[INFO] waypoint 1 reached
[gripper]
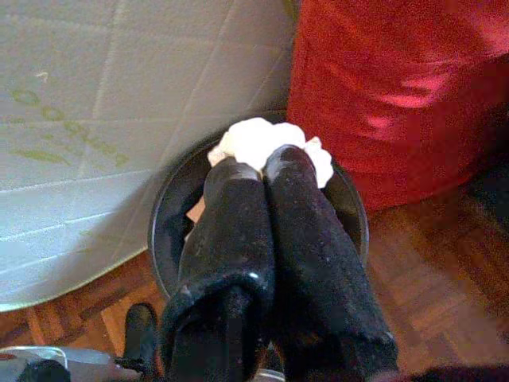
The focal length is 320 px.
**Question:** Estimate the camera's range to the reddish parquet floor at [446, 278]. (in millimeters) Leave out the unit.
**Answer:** 584

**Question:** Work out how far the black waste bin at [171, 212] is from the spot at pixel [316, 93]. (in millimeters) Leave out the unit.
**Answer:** 262

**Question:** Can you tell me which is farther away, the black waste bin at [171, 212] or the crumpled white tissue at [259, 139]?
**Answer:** black waste bin

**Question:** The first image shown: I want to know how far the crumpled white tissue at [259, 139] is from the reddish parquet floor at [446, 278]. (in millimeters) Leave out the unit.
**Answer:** 628

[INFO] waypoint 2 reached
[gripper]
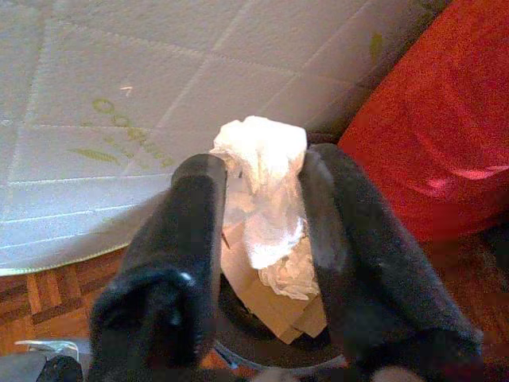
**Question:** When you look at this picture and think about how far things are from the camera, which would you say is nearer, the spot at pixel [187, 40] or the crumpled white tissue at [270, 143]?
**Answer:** crumpled white tissue at [270, 143]

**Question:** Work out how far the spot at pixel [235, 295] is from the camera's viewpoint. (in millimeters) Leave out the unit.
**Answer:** 531

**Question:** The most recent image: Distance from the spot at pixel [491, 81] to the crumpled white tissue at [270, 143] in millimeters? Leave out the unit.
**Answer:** 169

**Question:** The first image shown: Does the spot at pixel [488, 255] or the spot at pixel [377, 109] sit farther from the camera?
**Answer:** spot at pixel [488, 255]

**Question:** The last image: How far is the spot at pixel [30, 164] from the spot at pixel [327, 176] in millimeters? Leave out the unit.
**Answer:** 295

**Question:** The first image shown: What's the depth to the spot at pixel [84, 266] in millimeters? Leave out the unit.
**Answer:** 616

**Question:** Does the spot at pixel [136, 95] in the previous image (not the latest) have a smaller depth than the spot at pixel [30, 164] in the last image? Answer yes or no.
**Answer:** no

